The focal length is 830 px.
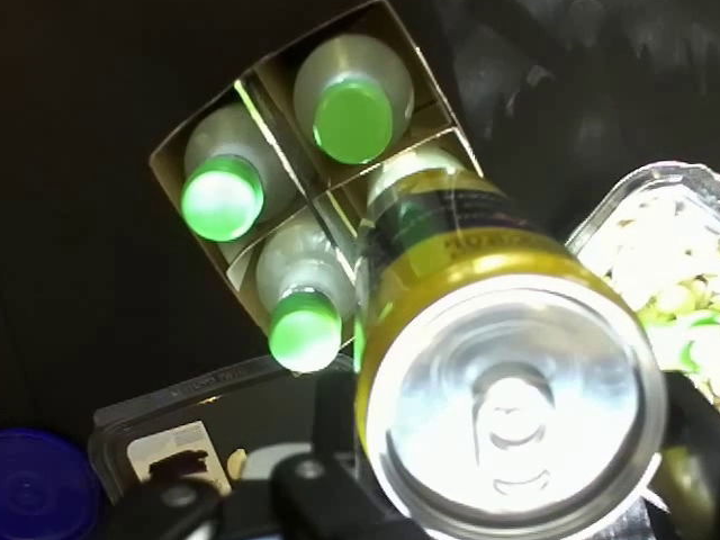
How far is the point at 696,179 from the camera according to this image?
375 millimetres

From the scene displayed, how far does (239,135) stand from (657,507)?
33.6 centimetres

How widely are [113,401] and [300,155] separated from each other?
25.7cm

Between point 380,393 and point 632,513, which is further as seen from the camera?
point 632,513

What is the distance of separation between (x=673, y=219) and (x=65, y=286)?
1.062ft

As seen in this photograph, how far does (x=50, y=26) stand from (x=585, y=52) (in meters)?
0.271

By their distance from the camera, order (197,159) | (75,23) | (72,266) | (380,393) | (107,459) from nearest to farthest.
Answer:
(380,393) < (197,159) < (75,23) < (72,266) < (107,459)

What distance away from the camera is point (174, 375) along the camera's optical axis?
48.2 cm

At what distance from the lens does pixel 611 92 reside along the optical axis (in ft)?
1.417

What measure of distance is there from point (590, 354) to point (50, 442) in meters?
0.418

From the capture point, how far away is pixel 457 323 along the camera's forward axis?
152 mm

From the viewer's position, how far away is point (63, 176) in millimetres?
447

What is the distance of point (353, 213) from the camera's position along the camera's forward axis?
329 mm

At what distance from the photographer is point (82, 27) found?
1.394ft

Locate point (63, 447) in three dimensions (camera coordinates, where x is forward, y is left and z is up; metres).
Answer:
(0.491, 0.179, -0.107)

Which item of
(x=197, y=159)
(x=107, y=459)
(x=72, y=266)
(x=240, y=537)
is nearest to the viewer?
(x=240, y=537)

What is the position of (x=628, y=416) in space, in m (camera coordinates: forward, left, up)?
(0.153, -0.050, -0.027)

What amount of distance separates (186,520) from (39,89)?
1.240 ft

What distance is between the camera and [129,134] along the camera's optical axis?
17.34 inches

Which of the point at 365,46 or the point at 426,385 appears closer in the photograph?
the point at 426,385

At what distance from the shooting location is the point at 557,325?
15.2 cm

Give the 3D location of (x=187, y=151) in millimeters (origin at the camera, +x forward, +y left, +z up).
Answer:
(328, 68, 46)
